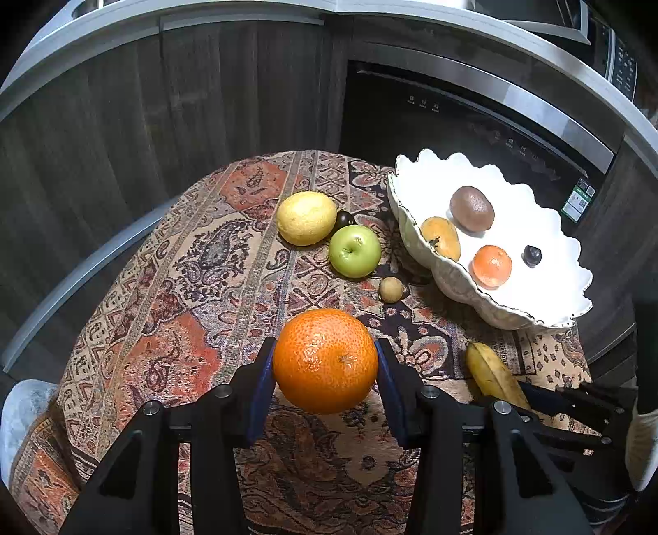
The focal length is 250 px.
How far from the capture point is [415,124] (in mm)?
437

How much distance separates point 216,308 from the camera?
207 mm

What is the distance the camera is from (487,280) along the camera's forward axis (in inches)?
8.73

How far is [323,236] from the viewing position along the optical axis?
0.809 feet

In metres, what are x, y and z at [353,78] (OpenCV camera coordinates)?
(0.064, -0.460, 0.442)

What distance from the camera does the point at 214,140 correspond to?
0.383 meters

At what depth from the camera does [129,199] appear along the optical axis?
12.42 inches

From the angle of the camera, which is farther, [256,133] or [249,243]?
[256,133]

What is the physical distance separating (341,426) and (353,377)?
0.298ft

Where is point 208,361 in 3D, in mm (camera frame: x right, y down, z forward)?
(-92, 64, 176)

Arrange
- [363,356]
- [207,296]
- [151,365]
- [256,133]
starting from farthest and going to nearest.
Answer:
[256,133] → [207,296] → [151,365] → [363,356]

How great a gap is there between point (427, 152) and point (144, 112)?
0.426 meters

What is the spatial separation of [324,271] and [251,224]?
10.5 cm

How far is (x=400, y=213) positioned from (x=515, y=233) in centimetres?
23.1

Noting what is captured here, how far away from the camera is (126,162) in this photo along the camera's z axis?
0.274 metres

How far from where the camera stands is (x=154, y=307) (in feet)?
0.653

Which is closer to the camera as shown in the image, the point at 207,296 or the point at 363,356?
the point at 363,356
